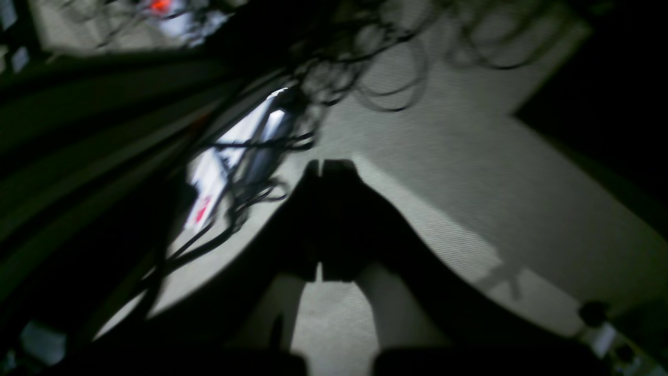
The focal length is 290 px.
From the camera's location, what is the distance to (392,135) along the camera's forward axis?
576 mm

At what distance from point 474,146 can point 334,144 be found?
282 mm

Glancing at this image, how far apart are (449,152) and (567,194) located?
282mm

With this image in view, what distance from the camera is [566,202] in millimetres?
621

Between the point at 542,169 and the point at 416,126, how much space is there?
0.932 feet

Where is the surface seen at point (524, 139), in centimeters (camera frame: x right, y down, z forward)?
(37.7, -9.8, 56.6)

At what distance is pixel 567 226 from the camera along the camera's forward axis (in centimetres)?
64.8

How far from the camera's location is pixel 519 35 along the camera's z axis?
48.9cm

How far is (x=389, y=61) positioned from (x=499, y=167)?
31.6cm

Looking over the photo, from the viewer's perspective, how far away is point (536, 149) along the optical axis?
1.879 ft

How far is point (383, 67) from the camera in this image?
52.0 centimetres

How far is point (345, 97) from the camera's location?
542mm

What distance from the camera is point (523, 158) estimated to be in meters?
0.583

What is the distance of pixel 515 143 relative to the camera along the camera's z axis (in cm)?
57.0

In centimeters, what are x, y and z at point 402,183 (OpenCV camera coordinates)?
(14.7, -1.2, 62.1)

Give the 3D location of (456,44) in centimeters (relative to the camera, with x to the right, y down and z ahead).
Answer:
(21.3, -25.3, 49.9)

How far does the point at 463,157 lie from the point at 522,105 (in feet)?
0.455

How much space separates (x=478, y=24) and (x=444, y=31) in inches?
2.22
